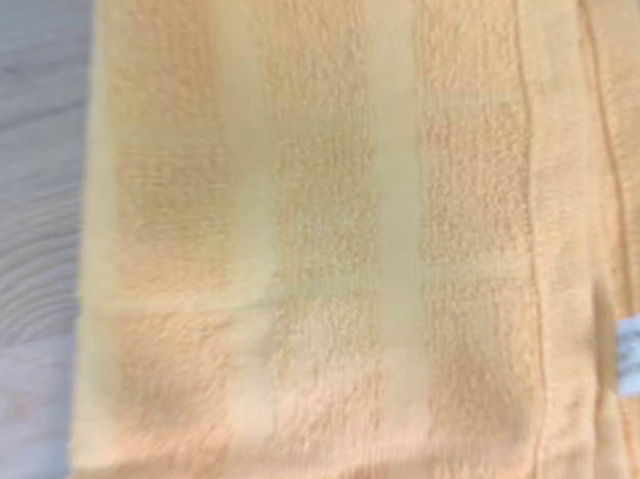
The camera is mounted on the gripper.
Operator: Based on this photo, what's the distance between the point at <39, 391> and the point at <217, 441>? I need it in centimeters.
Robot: 6.5
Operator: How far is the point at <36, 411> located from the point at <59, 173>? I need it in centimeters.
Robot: 8.3
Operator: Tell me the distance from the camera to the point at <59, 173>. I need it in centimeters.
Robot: 22.0
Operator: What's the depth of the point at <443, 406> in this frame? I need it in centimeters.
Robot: 20.8
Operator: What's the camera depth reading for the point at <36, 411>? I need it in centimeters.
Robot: 21.3
